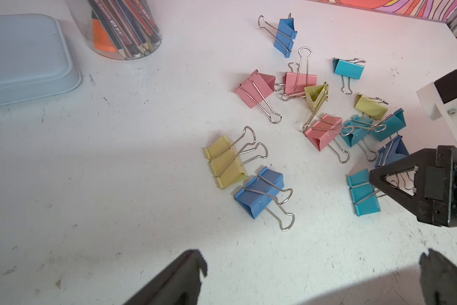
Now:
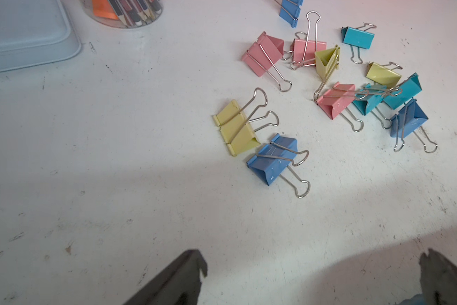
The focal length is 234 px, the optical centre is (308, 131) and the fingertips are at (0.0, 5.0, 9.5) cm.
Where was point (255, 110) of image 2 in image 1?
[244, 147]
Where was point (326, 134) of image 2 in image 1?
[313, 165]
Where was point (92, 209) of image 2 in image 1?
[83, 242]
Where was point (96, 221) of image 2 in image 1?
[86, 254]
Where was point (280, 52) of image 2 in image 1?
[271, 88]
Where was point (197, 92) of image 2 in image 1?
[191, 125]
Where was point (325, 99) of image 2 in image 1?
[313, 132]
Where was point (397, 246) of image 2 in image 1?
[376, 279]
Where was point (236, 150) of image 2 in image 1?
[225, 183]
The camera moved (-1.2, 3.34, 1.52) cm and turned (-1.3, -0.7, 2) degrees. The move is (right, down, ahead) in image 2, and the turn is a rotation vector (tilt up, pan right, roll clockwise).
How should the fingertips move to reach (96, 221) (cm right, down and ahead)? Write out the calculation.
In image 1: (86, 254)
Lens distortion: small
Without the rotation = (86, 254) rotated by (1.3, 0.7, -2) degrees = (98, 253)
Shift in y = 253 − 221 = 32 px
Pixels from centre = 253 − 131 = 122 px
Depth = (focal length × move down − pixels from centre × move ahead) ÷ shift = (234 × 3.34 − 122 × 1.52) ÷ 32 = (781.56 − 185.44) ÷ 32 = 596.12 ÷ 32 = 18.6 cm
Right of the camera ≈ -16.9 cm
Down from the camera ≈ 6.7 cm
From the fingertips = (right, down, depth) − fingertips = (-16.9, 6.7, 18.6) − (0.0, 5.0, 9.5) = (-16.9, 1.7, 9.1) cm
Between the fingers? no
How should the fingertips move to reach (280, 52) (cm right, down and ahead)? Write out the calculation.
In image 1: (271, 88)
Lens distortion: small, but non-square pixels can throw off triangulation
Depth ≈ 29.3 cm
Right of the camera ≈ -3.6 cm
Down from the camera ≈ -9.2 cm
From the fingertips = (right, down, depth) − fingertips = (-3.6, -9.2, 29.3) − (0.0, 5.0, 9.5) = (-3.6, -14.2, 19.8) cm
Between the fingers? no
